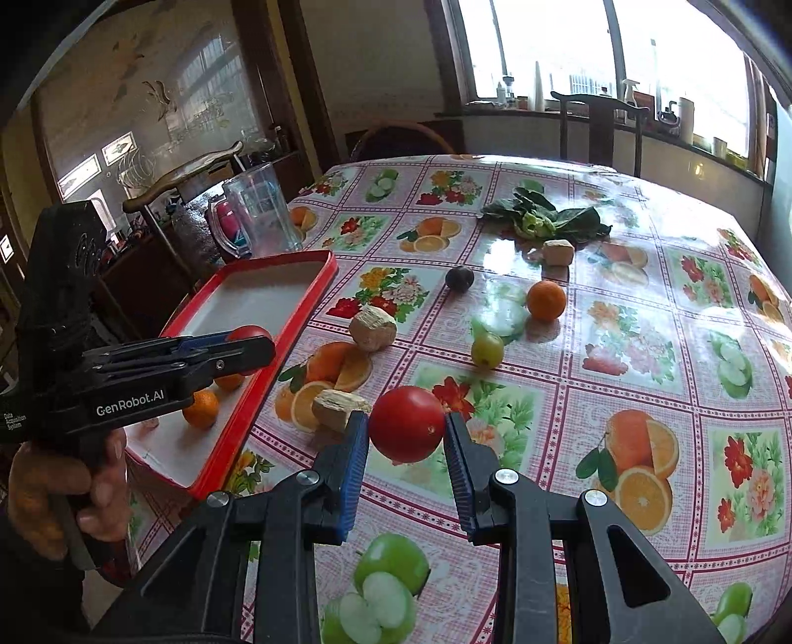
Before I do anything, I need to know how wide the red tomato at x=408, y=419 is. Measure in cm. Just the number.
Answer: 2.9
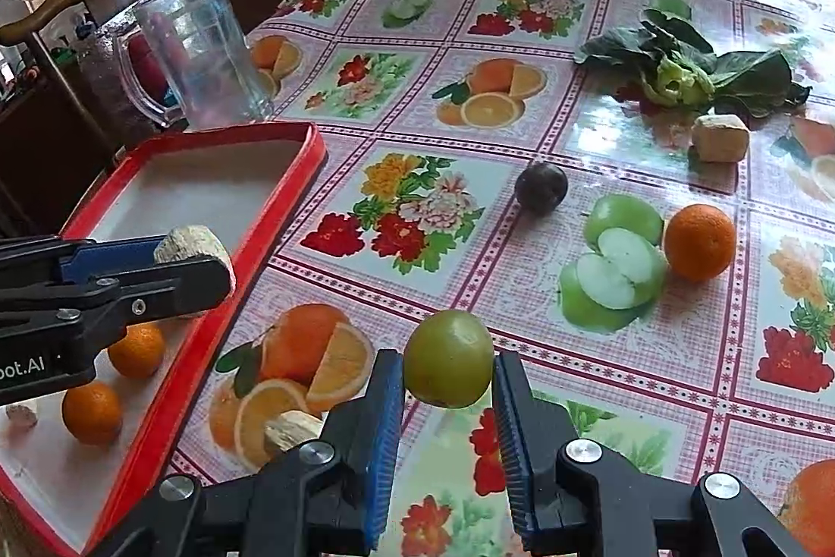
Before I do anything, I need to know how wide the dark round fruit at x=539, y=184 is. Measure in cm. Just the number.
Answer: 2.6
